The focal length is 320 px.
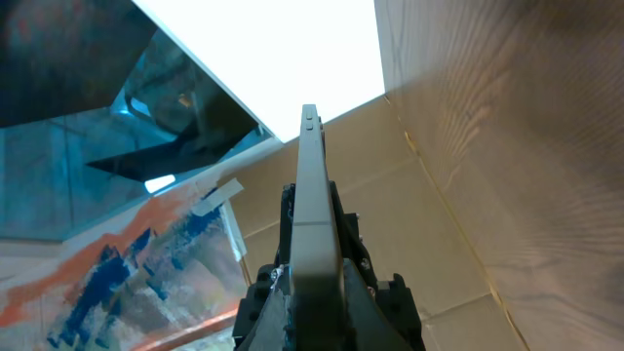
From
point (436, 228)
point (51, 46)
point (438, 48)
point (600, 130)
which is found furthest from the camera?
point (436, 228)

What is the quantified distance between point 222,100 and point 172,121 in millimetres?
139

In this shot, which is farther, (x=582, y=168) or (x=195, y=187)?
(x=195, y=187)

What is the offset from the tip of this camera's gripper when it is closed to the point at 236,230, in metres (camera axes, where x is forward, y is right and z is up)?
(0.878, -0.223, -0.138)

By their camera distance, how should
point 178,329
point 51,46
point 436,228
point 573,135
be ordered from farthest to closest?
point 178,329 → point 436,228 → point 51,46 → point 573,135

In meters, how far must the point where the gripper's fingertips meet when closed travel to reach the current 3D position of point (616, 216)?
0.286

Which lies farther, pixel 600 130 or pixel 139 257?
pixel 139 257

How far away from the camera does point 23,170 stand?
0.752 metres

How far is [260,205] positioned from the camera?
3.169 ft

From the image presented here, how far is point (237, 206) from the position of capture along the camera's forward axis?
989mm

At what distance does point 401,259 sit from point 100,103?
31.25 inches

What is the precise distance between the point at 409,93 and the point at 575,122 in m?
0.446

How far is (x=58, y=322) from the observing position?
3.606 ft

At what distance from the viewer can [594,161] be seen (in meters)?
0.243

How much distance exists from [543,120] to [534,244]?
8.15 inches

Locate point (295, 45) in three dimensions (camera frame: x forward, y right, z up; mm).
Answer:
(644, -27, 263)

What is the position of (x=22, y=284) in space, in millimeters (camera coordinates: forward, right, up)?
(1160, -1058, -407)

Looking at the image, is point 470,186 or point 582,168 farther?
point 470,186

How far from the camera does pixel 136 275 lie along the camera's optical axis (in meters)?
1.048

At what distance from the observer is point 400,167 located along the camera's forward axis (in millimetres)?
880

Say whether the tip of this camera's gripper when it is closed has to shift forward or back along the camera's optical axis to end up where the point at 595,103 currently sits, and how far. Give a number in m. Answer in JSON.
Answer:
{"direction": "forward", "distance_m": 0.124}

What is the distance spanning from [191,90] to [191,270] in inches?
22.48

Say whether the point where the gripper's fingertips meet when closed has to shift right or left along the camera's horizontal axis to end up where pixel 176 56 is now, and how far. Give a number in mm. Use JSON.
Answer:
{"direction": "left", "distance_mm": 264}

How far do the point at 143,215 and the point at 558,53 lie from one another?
3.820ft

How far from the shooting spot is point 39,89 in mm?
579

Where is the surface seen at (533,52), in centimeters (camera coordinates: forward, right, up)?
(25.5, 18.3, 9.9)

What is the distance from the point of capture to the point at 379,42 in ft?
2.375
